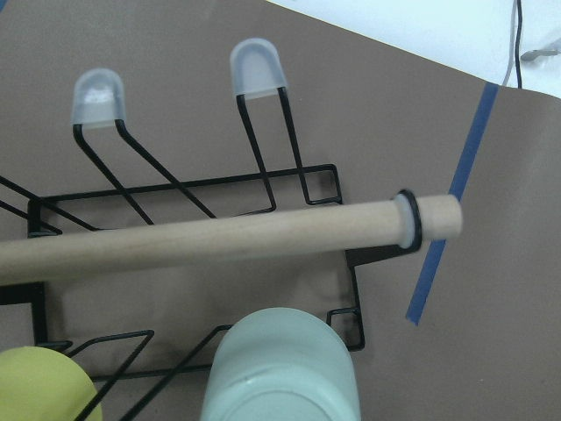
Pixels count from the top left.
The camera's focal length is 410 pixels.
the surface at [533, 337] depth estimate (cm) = 28.7
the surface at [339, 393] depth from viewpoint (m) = 0.142
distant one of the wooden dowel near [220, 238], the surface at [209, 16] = surface at [209, 16]
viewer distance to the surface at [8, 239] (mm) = 305
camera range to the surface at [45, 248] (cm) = 12.5
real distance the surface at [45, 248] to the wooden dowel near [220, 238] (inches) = 2.1
